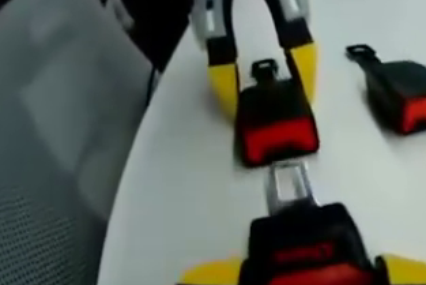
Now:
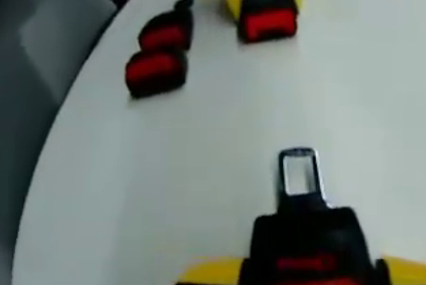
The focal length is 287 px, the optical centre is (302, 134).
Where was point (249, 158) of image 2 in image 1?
out of view
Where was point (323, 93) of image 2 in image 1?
out of view
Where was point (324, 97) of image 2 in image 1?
out of view
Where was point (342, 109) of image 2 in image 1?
out of view
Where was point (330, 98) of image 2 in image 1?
out of view
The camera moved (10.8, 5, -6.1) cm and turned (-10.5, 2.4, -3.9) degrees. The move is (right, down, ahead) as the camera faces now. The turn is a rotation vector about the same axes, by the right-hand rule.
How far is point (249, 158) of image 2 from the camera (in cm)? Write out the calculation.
Match in image 1: out of view, so can't triangulate
Estimated depth ≈ 17.1 cm
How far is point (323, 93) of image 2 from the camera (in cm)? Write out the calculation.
Match in image 1: out of view, so can't triangulate
Estimated depth ≈ 20.7 cm
